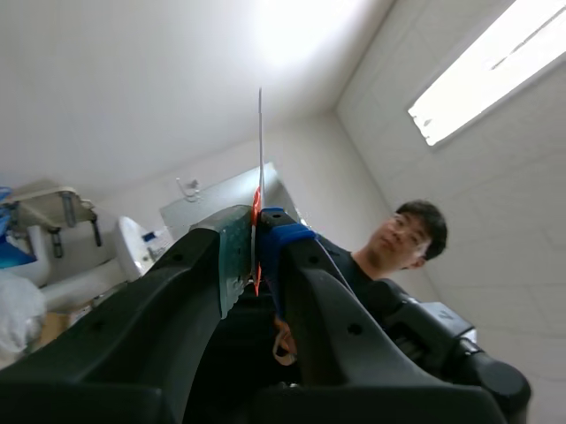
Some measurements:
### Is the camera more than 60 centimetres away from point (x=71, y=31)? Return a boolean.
true

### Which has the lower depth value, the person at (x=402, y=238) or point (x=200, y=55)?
The person at (x=402, y=238) is the nearer one.

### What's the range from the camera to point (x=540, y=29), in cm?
It's roughly 121.0 centimetres from the lens.

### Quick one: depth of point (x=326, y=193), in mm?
2520 millimetres or so.

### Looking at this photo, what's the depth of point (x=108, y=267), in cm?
Point (x=108, y=267) sits about 209.9 centimetres away.

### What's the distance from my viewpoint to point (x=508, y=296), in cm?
Depth: 189.3 centimetres.

